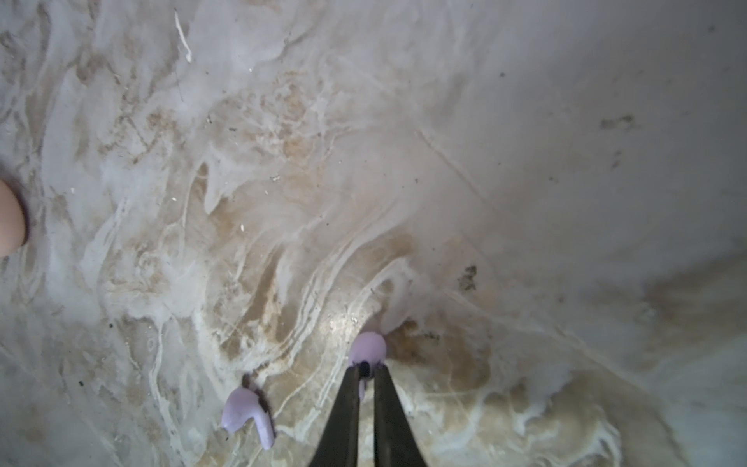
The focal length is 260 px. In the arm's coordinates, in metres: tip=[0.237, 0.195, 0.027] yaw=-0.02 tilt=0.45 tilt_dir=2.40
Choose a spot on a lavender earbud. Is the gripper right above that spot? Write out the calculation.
Lavender earbud: at (366, 349)
Spot straight below the gripper: (374, 360)
Error right in the image ≈ -0.002 m
Error up in the image ≈ 0.006 m
Image right, in the arm's axes = (cos(yaw), sin(yaw)) = (cos(-0.02), sin(-0.02)) = (1.000, -0.020)
Image up, in the arm's axes = (-sin(yaw), cos(yaw)) = (0.020, 1.000)
Move = error right * image right + error up * image up = -0.002 * (1.000, -0.020) + 0.006 * (0.020, 1.000) = (-0.002, 0.006) m
Target = tip + move = (0.237, 0.195) + (-0.002, 0.006) = (0.235, 0.201) m
Length of the move = sqrt((-0.002)^2 + 0.006^2) = 0.006 m
Lined up (within 0.02 m)? 0.006 < 0.02, so yes
